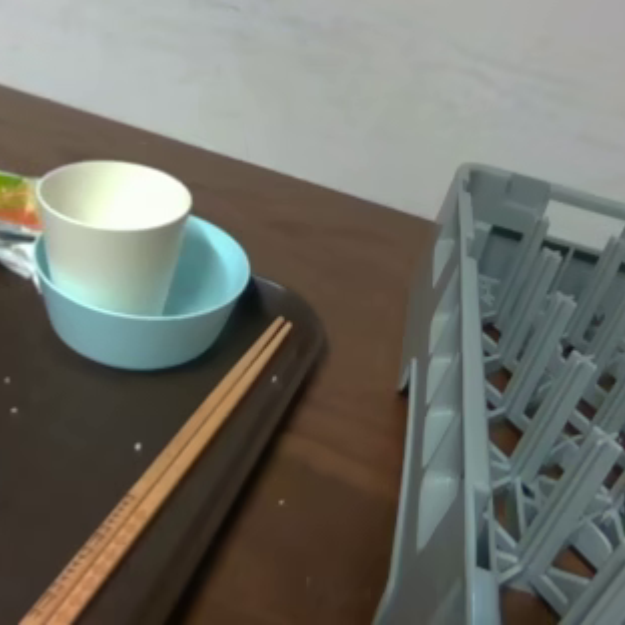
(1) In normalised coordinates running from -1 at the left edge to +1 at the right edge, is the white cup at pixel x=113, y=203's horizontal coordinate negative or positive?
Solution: Negative.
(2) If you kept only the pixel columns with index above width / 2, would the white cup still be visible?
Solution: No.
